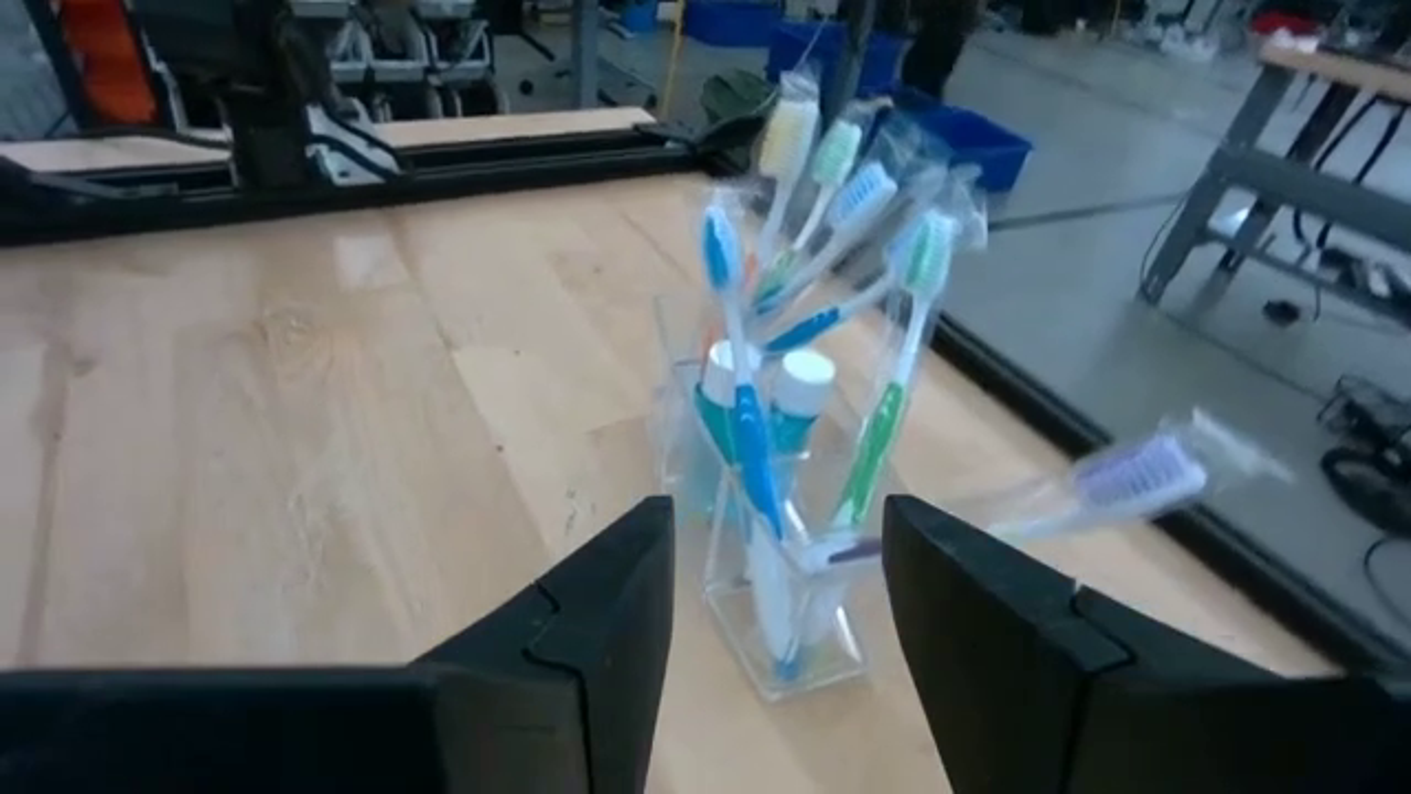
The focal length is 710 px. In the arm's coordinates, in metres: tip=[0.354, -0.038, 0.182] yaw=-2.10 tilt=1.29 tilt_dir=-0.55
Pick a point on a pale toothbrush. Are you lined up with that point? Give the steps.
Pale toothbrush: pixel (922, 243)
Going straight down, the gripper lands: below the picture
Gap right in the picture ≈ 0.070 m
Gap up in the picture ≈ 0.173 m
Picture right, in the arm's axes = (cos(yaw), sin(yaw)) = (cos(-2.10), sin(-2.10)) = (-0.505, -0.863)
Picture up, in the arm's axes = (-sin(yaw), cos(yaw)) = (0.863, -0.505)
Move = gap right × picture right + gap up × picture up = 0.070 × (-0.505, -0.863) + 0.173 × (0.863, -0.505) = (0.114, -0.148) m
Target = tip + move = (0.354, -0.038) + (0.114, -0.148) = (0.468, -0.186) m
Length of the move = √(0.114² + (-0.148)²) = 0.187 m
Lined up (within 0.02 m)? 0.187 ≥ 0.02, so no
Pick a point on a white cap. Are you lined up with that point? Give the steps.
White cap: pixel (805, 373)
Going straight down, the gripper lands: below the picture
Gap right in the picture ≈ 0.035 m
Gap up in the picture ≈ 0.168 m
Picture right, in the arm's axes = (cos(yaw), sin(yaw)) = (cos(-2.10), sin(-2.10)) = (-0.505, -0.863)
Picture up, in the arm's axes = (-sin(yaw), cos(yaw)) = (0.863, -0.505)
Move = gap right × picture right + gap up × picture up = 0.035 × (-0.505, -0.863) + 0.168 × (0.863, -0.505) = (0.127, -0.115) m
Target = tip + move = (0.354, -0.038) + (0.127, -0.115) = (0.481, -0.153) m
Length of the move = √(0.127² + (-0.115)²) = 0.171 m
Lined up (within 0.02 m)? 0.171 ≥ 0.02, so no
